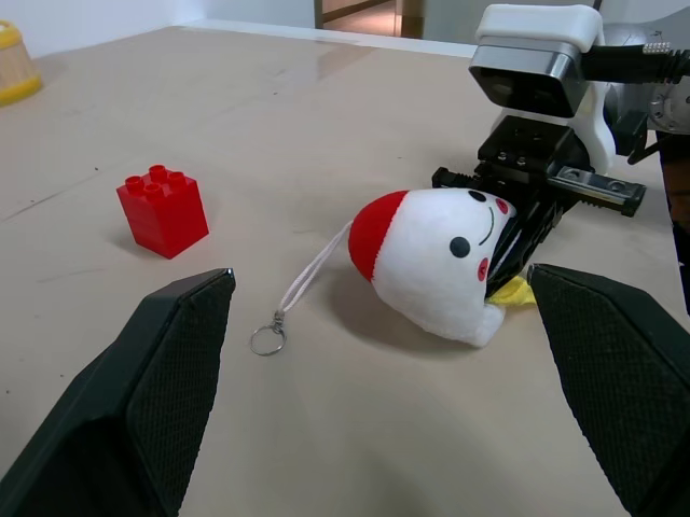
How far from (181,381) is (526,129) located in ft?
0.63

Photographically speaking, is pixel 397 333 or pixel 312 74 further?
pixel 312 74

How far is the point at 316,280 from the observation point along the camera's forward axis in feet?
0.74

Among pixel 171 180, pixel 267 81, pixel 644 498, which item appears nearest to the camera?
pixel 644 498

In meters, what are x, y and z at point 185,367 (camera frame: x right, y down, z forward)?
(-0.028, 0.019, 0.073)

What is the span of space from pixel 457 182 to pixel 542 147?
4.7 centimetres

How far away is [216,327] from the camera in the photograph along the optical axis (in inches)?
3.48

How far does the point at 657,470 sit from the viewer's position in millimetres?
62

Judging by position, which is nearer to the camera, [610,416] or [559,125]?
[610,416]

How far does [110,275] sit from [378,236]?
15.4 centimetres

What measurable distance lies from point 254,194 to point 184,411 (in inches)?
9.21

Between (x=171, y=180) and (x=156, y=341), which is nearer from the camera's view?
(x=156, y=341)

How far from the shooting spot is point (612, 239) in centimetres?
25.6

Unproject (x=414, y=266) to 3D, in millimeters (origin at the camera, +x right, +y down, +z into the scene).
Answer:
(27, 4, 169)

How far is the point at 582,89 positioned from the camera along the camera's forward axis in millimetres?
175

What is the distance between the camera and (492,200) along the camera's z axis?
18.6cm

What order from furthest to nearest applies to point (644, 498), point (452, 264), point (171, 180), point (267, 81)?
point (267, 81) → point (171, 180) → point (452, 264) → point (644, 498)

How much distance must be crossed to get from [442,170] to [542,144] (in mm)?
59

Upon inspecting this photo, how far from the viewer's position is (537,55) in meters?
0.16

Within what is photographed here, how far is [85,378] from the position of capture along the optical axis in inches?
2.42

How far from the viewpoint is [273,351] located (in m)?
0.19

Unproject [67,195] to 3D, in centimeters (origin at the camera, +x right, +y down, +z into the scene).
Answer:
(-19.5, -4.3, 29.4)

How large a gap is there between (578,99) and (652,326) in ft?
0.47
